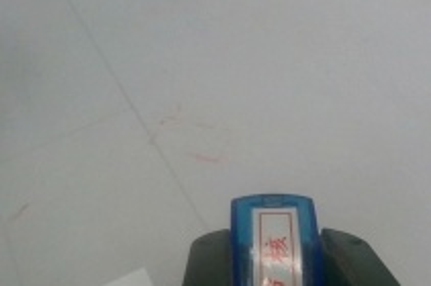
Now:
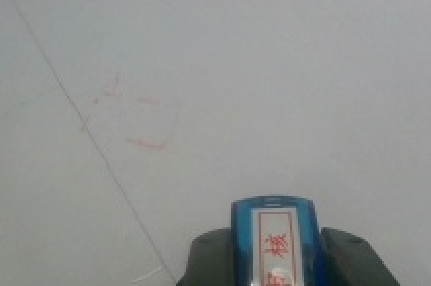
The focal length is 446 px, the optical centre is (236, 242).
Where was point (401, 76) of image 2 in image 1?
[402, 122]
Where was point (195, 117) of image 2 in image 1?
[242, 140]
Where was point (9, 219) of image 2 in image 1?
[91, 207]
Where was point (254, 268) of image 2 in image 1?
moved
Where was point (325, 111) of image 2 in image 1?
[344, 144]
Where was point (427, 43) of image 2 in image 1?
[423, 100]
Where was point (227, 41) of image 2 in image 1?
[268, 85]
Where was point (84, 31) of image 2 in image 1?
[152, 67]
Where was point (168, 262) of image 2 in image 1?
hidden
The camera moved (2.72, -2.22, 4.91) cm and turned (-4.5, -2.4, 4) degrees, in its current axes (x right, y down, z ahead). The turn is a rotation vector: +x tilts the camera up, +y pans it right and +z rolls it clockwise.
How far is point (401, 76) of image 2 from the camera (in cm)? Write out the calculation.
In image 1: (402, 122)
Lens distortion: small
Corrected for the turn = (402, 122) rotated by (4.5, 2.4, -4) degrees = (418, 69)
Disparity in x = 418 - 401 = 17 px
Pixels from centre = 418 - 236 = 182 px
Depth = (focal length * move right - pixels from centre * move ahead) / disparity = (446 * 2.72 - 182 * 4.91) / 17 = (1213.12 - 893.62) / 17 = 319.5 / 17 = 18.8 cm
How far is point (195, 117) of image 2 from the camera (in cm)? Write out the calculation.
In image 1: (242, 140)
Lens distortion: small
Corrected for the turn = (242, 140) rotated by (4.5, 2.4, -4) degrees = (252, 101)
Disparity in x = 252 - 195 = 57 px
Pixels from centre = 252 - 236 = 16 px
Depth = (focal length * move right - pixels from centre * move ahead) / disparity = (446 * 2.72 - 16 * 4.91) / 57 = (1213.12 - 78.56) / 57 = 1134.56 / 57 = 19.9 cm
